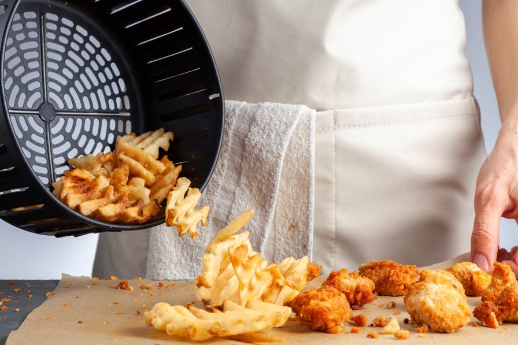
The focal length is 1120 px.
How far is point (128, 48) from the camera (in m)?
0.951
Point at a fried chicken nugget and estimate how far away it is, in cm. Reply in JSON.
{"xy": [511, 307], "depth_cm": 78.9}
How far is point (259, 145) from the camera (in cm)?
99.2
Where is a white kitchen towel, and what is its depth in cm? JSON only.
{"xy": [252, 184], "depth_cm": 100.1}
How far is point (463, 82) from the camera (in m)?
1.053
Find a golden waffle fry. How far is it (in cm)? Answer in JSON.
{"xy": [216, 320], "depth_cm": 72.4}
